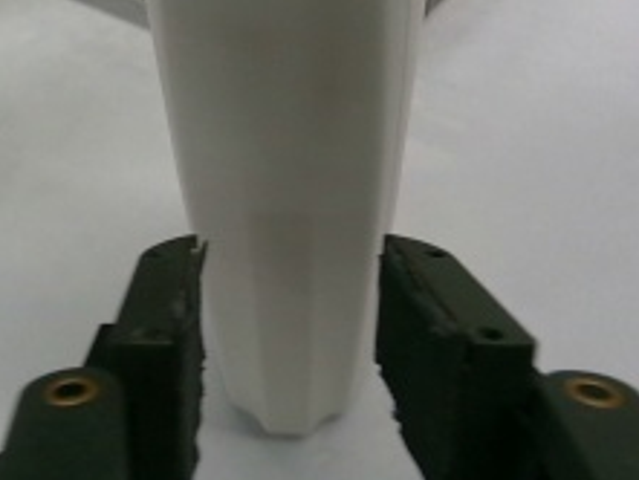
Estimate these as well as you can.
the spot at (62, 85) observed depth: 31.3 cm
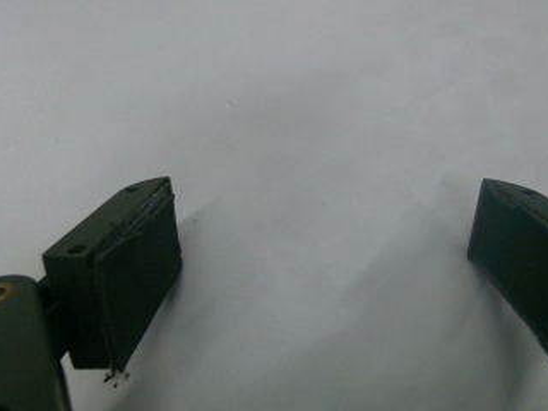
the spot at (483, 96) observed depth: 12.2 cm
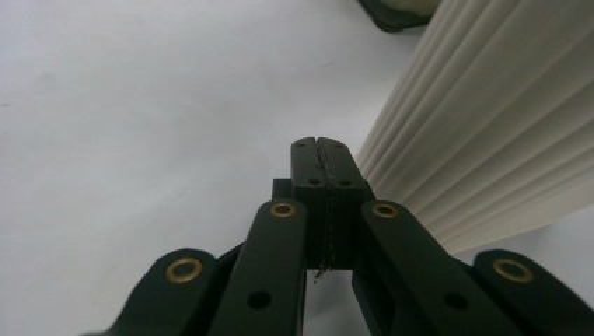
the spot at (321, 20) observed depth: 17.7 cm
